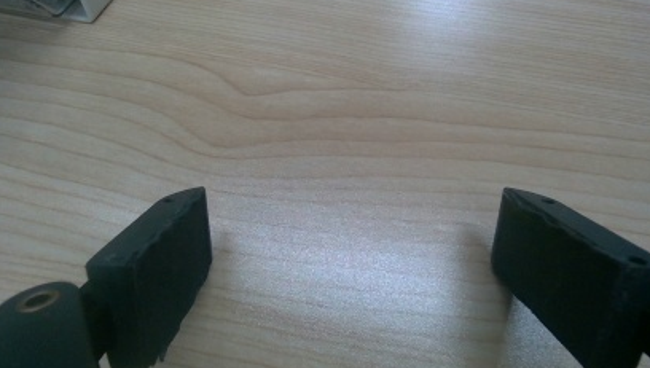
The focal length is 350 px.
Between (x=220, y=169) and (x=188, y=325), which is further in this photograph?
(x=220, y=169)

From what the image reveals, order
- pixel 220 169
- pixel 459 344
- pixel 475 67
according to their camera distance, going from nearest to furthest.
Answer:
1. pixel 459 344
2. pixel 220 169
3. pixel 475 67

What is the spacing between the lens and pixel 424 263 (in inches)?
4.04

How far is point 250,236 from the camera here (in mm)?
106

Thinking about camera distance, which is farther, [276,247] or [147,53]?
[147,53]

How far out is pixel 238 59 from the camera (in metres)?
0.142

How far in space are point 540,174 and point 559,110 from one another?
32 millimetres

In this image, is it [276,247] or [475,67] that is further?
[475,67]

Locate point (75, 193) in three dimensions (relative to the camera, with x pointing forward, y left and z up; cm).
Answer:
(11.2, 8.2, -0.3)

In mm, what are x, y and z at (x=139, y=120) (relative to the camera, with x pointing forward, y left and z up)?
(126, 68, 23)

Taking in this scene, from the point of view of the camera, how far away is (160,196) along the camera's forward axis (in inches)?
4.39

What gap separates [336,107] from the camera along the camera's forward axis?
130 millimetres

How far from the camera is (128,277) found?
0.185 ft

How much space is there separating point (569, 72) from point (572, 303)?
0.372ft

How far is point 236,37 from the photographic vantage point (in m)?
0.148

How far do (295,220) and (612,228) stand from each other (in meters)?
0.099

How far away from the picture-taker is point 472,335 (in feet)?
0.306

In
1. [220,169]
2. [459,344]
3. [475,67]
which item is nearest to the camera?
[459,344]

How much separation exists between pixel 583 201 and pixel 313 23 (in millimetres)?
124

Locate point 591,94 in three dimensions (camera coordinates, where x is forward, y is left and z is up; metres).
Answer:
(0.134, -0.103, 0.035)

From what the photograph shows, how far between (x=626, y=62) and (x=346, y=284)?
5.81 inches

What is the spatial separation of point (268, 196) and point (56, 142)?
80 mm

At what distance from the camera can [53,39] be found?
0.483 ft
